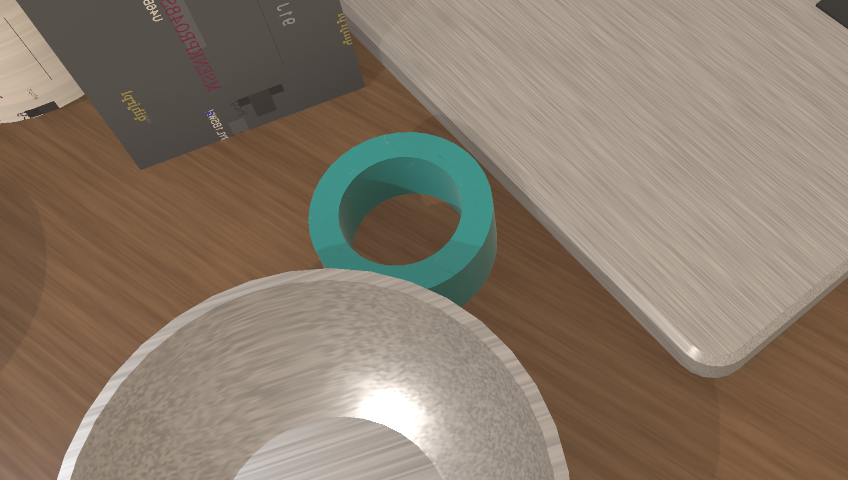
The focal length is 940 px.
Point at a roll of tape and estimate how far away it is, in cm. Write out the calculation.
Location: (402, 175)
Endpoints: (318, 184), (496, 235)
Size in the image = √((496 − 318)² + (235 − 184)²) = 185 px
True size ≈ 4.9 cm
Depth = focal length × true size / size in the image = 940 × 4.9 / 185 = 24.9 cm
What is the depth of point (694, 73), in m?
0.257
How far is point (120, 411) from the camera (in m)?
0.212
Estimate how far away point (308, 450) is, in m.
0.229
